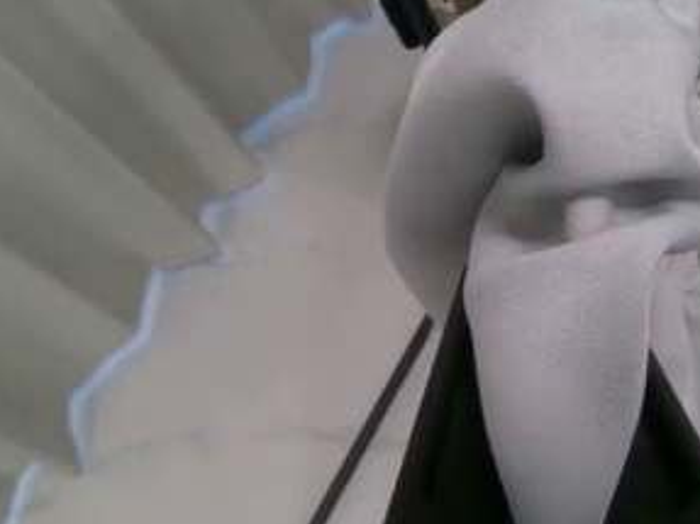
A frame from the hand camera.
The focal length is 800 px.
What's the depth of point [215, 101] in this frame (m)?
1.44 m
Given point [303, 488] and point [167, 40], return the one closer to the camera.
point [303, 488]
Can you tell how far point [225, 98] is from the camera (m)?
1.48 m
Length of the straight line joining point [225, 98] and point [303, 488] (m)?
0.72 m
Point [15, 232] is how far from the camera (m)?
1.21 m
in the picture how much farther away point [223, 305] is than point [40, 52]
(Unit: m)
0.20 m
